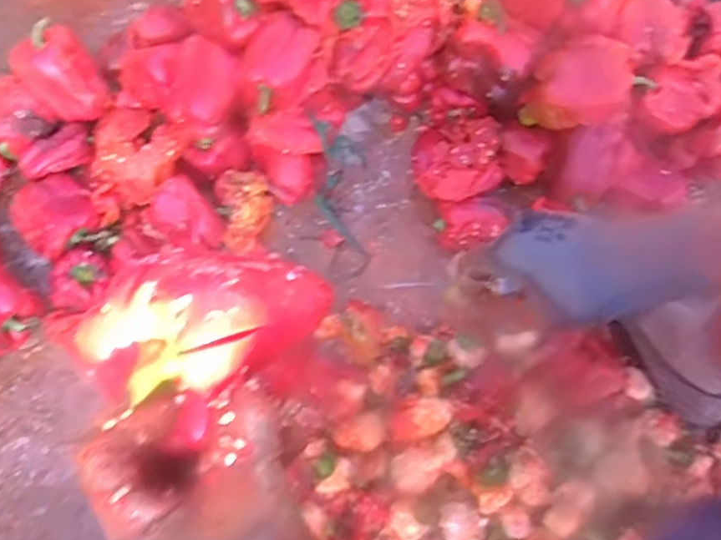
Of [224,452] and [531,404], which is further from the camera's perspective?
[531,404]

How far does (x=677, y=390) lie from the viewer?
73.0 centimetres

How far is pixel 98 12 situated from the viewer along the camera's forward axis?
0.918 meters

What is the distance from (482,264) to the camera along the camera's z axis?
416 millimetres

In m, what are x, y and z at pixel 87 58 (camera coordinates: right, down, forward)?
(-0.332, -0.257, 0.800)

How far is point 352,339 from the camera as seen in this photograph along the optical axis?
2.543 ft

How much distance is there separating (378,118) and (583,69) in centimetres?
27.1

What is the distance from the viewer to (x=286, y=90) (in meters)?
0.723

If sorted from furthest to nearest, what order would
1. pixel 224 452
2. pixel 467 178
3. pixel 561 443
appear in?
pixel 467 178
pixel 561 443
pixel 224 452

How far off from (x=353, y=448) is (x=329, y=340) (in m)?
0.126

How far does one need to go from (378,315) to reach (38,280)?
434mm

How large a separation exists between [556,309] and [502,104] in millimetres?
456

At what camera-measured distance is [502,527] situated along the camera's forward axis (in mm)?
671

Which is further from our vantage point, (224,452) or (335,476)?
(335,476)

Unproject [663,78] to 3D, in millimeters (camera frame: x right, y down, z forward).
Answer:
(366, -231, 801)

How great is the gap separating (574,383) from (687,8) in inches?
19.75

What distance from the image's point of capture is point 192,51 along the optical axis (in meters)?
0.769

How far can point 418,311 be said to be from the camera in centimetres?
81.6

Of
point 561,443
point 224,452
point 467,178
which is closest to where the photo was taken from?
point 224,452

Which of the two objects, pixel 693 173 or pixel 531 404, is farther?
pixel 693 173

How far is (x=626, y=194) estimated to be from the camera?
2.662 feet

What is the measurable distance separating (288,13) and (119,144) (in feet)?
0.864

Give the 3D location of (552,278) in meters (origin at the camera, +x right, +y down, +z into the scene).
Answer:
(0.114, 0.005, 0.391)
